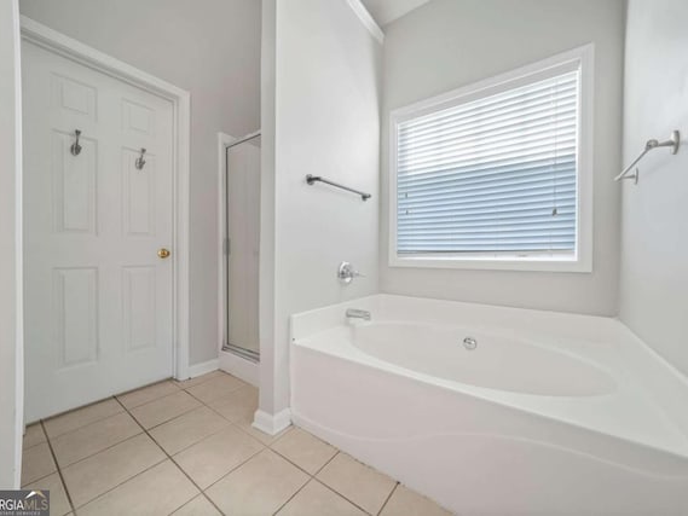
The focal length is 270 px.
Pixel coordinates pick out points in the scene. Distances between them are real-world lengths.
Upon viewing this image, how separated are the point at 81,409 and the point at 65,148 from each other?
1.43 meters

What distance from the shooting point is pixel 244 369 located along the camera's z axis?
1929 millimetres

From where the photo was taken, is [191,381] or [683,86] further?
[191,381]

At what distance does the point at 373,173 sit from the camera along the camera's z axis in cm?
197

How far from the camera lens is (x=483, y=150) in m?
1.62

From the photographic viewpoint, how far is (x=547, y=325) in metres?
1.37

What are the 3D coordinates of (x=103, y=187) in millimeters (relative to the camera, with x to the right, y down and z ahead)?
(-1389, -409, 1644)

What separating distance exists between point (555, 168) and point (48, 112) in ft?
8.83

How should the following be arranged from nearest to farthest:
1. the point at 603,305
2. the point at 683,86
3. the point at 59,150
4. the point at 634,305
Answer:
the point at 683,86 → the point at 634,305 → the point at 603,305 → the point at 59,150

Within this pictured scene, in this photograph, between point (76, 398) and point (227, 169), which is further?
point (227, 169)

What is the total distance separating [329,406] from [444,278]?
106cm

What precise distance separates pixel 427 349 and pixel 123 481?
149 cm

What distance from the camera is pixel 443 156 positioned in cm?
179

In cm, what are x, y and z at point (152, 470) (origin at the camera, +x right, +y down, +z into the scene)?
(-75, 85, 111)

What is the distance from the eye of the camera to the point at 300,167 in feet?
4.66

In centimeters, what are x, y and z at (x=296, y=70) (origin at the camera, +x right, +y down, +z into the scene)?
(-23, -98, 140)

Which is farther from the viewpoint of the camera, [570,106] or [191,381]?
[191,381]

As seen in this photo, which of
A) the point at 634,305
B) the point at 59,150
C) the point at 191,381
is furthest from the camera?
the point at 191,381

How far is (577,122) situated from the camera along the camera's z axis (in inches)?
51.5

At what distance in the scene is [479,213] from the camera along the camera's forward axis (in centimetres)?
165

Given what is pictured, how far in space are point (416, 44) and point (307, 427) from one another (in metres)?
2.52

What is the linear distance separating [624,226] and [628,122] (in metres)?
0.46

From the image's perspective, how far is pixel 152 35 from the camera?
177 cm
